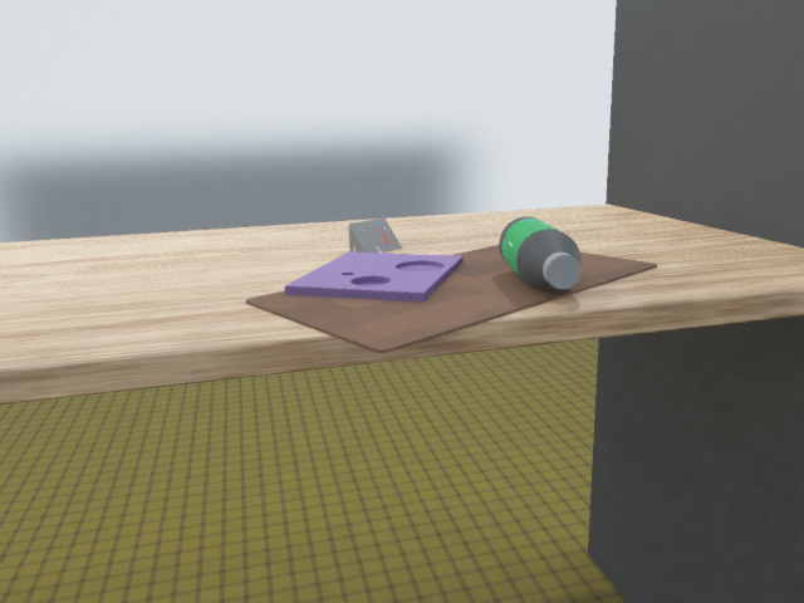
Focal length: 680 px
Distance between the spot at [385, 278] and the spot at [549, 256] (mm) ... 167
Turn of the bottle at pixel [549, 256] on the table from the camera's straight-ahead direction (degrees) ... 3
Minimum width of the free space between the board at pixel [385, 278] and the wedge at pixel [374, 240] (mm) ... 37
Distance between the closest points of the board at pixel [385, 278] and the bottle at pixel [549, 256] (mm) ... 48
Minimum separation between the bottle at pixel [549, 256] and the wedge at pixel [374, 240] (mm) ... 185
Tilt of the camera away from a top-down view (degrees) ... 75
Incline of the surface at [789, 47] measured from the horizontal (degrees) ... 90
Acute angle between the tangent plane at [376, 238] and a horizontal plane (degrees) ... 46
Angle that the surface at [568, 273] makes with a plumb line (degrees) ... 0
